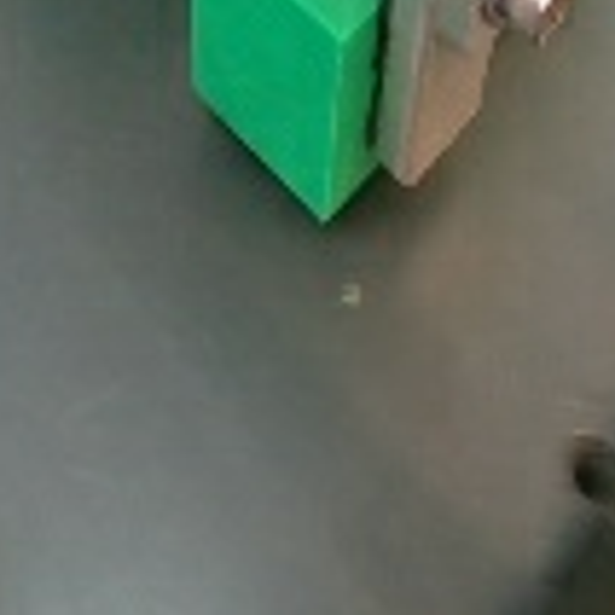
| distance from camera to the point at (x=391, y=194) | 15.0 centimetres |
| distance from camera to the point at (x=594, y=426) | 13.5 centimetres |
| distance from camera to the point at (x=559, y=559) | 12.6 centimetres |
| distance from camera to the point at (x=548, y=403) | 13.6 centimetres |
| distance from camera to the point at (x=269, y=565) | 12.3 centimetres |
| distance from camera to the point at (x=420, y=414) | 13.4 centimetres |
